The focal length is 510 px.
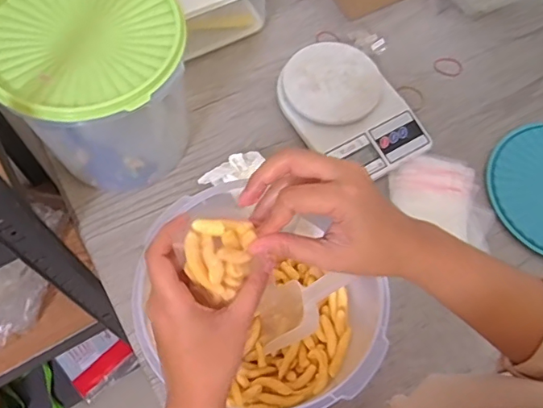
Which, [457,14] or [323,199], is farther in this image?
[457,14]

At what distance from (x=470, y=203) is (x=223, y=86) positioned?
1.254 ft

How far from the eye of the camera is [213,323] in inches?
13.52

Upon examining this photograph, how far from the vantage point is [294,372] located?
502mm

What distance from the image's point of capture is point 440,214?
25.62 inches

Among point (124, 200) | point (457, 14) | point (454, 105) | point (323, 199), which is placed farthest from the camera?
point (457, 14)

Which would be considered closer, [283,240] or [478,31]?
[283,240]

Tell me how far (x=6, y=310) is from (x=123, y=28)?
521 mm

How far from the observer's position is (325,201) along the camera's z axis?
0.301 meters

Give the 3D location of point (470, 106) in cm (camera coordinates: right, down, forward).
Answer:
(28.6, -14.0, 74.1)

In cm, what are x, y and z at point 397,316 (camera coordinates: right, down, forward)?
(15.1, 13.5, 59.5)

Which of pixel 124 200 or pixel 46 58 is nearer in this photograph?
pixel 46 58

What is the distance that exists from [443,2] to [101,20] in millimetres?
538

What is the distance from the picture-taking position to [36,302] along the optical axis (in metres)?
0.847

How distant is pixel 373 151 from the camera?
0.685 metres

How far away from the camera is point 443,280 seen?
334mm

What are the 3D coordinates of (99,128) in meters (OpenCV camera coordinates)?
(-0.223, -0.096, 0.671)

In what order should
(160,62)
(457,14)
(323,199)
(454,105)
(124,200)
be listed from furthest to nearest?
(457,14)
(454,105)
(124,200)
(160,62)
(323,199)

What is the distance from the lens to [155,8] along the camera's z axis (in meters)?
0.565

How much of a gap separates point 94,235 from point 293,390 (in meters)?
0.326

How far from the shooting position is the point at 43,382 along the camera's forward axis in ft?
3.789

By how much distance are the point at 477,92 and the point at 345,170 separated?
0.535 metres

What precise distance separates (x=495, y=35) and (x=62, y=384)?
1139 millimetres
